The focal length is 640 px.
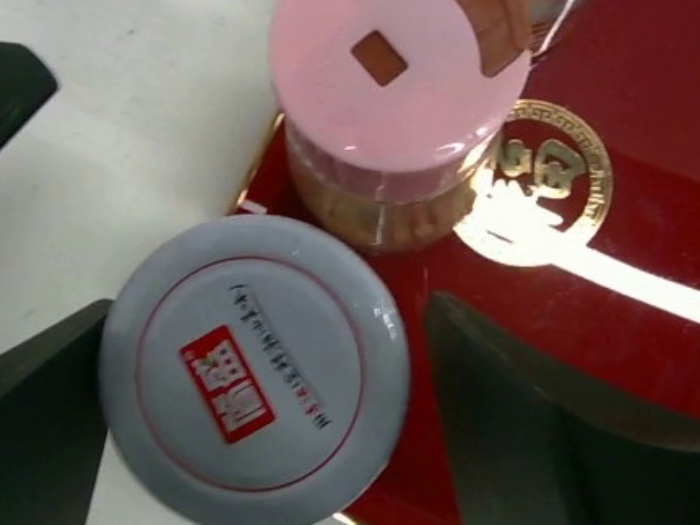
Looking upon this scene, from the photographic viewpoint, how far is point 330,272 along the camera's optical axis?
0.395 ft

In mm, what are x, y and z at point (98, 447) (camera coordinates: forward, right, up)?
(129, -52, -38)

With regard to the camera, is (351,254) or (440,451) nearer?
(351,254)

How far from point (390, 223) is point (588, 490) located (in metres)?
0.096

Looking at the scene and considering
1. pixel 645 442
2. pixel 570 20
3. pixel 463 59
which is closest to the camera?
pixel 645 442

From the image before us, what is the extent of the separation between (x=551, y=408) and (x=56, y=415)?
7.9cm

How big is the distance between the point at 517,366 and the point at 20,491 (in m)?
0.077

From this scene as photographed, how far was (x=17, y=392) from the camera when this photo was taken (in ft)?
0.299

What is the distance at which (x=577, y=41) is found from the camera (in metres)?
0.218

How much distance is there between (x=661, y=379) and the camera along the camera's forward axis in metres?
0.212

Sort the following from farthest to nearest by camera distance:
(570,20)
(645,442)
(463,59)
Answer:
(570,20), (463,59), (645,442)

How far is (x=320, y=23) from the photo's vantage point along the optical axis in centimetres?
11.2

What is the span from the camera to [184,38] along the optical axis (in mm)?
225

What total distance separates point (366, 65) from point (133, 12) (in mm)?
154

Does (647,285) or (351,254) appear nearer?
(351,254)

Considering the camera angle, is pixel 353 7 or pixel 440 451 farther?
pixel 440 451

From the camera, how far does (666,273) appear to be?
214 mm

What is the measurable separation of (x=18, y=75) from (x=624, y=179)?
183 millimetres

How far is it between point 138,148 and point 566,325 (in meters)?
0.159

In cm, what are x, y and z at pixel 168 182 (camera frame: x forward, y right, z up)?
(22.3, -6.5, 2.8)

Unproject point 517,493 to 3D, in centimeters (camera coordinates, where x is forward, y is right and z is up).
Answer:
(9.4, 2.3, -3.3)

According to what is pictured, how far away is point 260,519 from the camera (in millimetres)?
120

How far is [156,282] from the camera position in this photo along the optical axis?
12.3 cm
